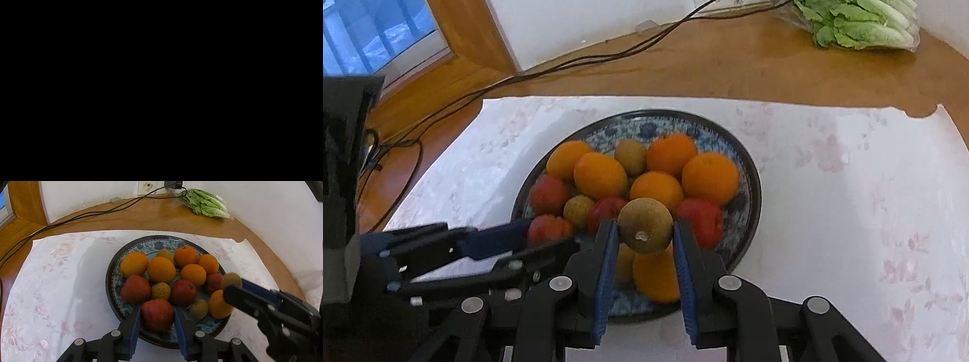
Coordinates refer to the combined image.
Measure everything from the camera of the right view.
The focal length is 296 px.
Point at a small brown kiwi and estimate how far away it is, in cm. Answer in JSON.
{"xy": [646, 226], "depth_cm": 11.5}
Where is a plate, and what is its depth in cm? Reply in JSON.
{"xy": [752, 209], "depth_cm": 16.6}
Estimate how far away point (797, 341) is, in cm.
6.2
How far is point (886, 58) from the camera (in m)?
0.285
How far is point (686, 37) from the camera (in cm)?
41.7
